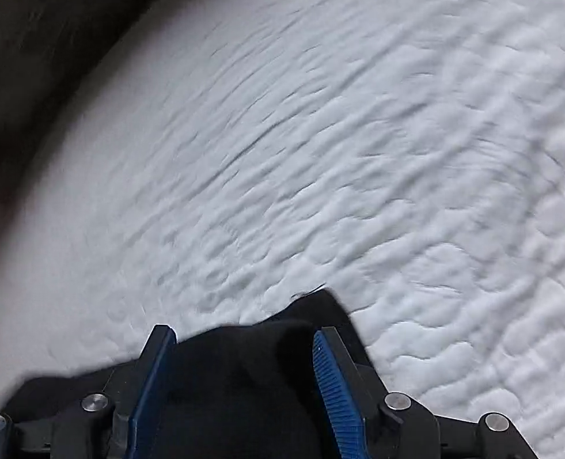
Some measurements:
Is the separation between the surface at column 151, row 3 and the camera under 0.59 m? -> yes
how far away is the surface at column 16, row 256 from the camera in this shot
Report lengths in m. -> about 0.342 m
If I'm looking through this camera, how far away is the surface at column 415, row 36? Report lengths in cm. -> about 15.3 cm
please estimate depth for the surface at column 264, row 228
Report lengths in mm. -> about 177 mm
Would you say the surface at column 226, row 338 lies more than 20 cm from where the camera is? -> no
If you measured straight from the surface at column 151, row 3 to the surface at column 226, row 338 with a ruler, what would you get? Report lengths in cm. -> about 35.5 cm
